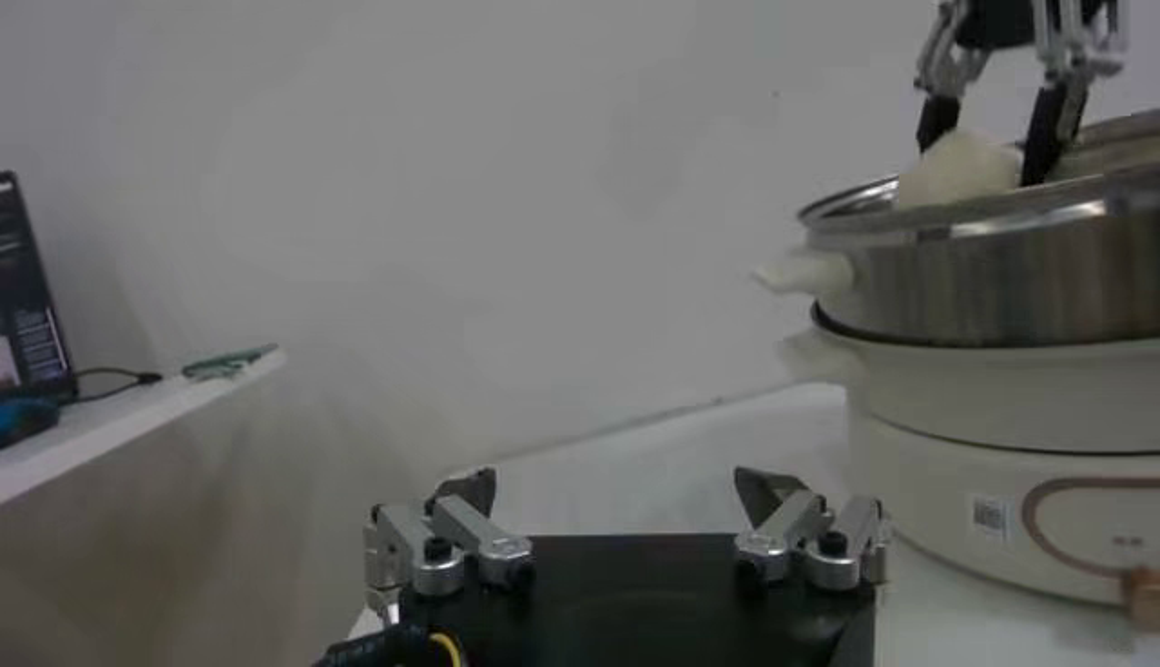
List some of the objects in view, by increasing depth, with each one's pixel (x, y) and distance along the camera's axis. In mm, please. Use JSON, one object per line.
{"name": "white electric cooker", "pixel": [997, 359], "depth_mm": 283}
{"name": "blue black object", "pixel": [20, 419], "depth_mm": 444}
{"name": "black monitor", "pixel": [35, 361], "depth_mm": 640}

